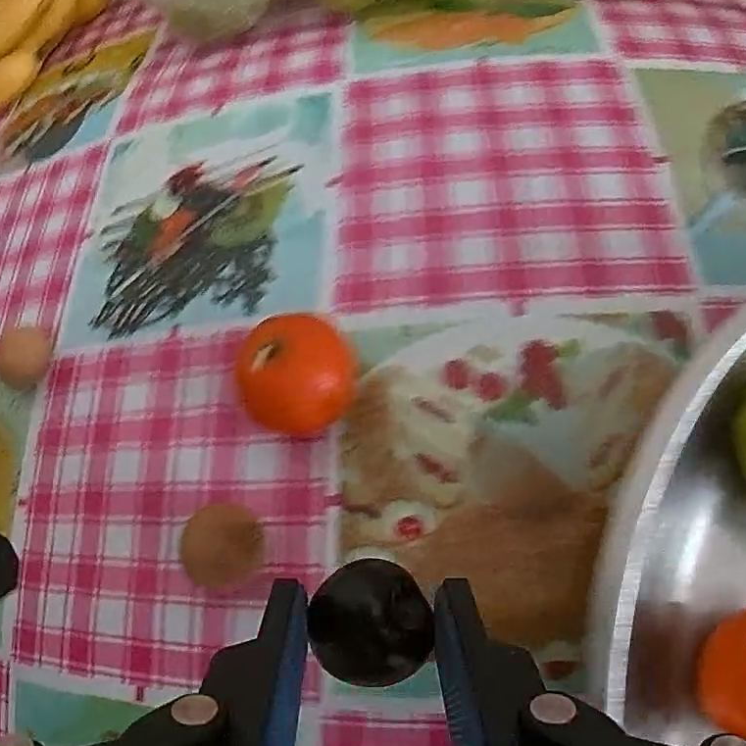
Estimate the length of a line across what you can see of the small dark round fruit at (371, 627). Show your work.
Physical size: about 2.7 cm
Opposite edges: (338, 567), (401, 681)
Apparent size = sqrt((401 - 338)^2 + (681 - 567)^2) = 130 px
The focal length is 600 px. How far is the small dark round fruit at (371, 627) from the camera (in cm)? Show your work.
Depth = focal length * physical size / apparent size = 600 * 2.7 / 130 = 12.5 cm
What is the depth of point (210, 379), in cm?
20.8
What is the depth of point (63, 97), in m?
0.306
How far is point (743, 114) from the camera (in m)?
0.192
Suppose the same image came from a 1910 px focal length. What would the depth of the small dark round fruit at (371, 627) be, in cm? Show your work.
Depth = focal length * physical size / apparent size = 1910 * 2.7 / 130 = 39.7 cm
